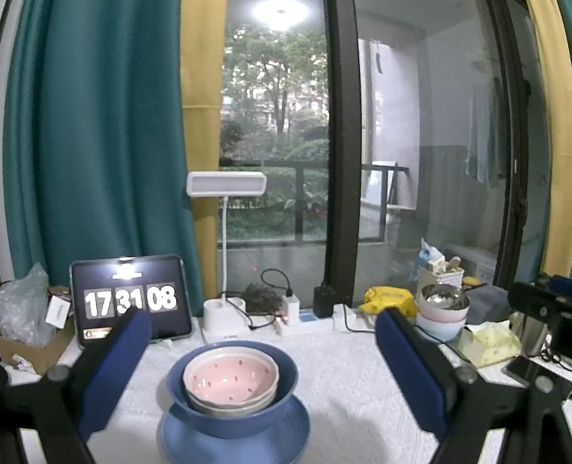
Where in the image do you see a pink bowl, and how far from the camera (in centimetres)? x=231, y=377, 39.8 cm
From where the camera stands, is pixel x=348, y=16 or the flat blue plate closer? flat blue plate
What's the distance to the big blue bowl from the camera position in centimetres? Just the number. 28.8
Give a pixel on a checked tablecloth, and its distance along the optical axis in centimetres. Not in frame.
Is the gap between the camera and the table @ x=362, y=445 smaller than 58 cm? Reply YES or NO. YES.
